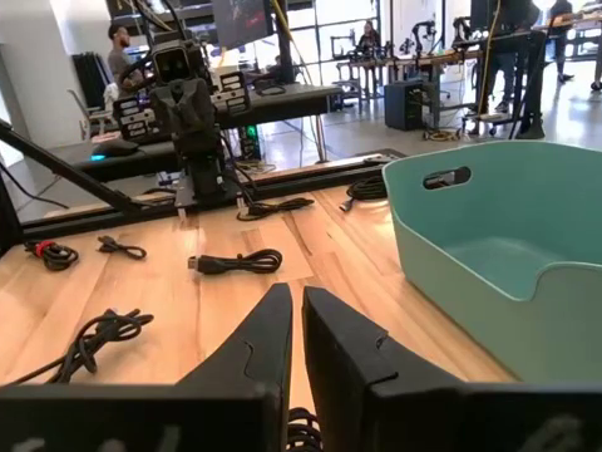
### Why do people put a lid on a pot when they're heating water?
The lid keeps heat in, so the water boils sooner.

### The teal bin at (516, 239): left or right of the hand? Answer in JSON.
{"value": "right"}

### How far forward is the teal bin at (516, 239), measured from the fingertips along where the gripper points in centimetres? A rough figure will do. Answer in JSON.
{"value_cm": 33}

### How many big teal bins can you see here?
Just one

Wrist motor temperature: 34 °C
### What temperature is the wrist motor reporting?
34 °C

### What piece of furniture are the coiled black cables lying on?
Table

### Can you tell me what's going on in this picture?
A robot gripper is over a wooden table with several black cables and a teal bin on it, in a bright workshop where people are working in the background.

